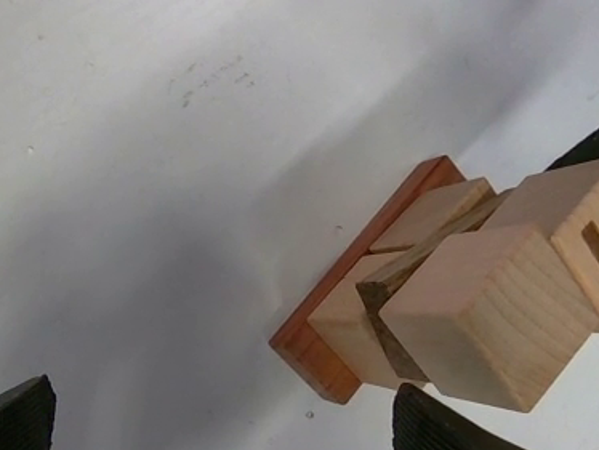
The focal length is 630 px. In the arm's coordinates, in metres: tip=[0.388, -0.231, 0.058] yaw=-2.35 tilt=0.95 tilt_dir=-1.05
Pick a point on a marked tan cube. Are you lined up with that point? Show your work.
Marked tan cube: at (593, 208)
Where the gripper would land if it went straight down: (171, 376)
Error right in the image ~ 0.074 m
Error up in the image ~ 0.042 m
Image right, in the arm's axes = (cos(yaw), sin(yaw)) = (cos(-2.35), sin(-2.35)) = (-0.703, -0.711)
Image up, in the arm's axes = (-sin(yaw), cos(yaw)) = (0.711, -0.703)
Move = error right * image right + error up * image up = 0.074 * (-0.703, -0.711) + 0.042 * (0.711, -0.703) = (-0.022, -0.082) m
New position = tip + move = (0.388, -0.231) + (-0.022, -0.082) = (0.366, -0.313) m
Distance to move = sqrt((-0.022)**2 + (-0.082)**2) = 0.085 m
Lined up (within 0.02 m)? 0.085 >= 0.02, so no
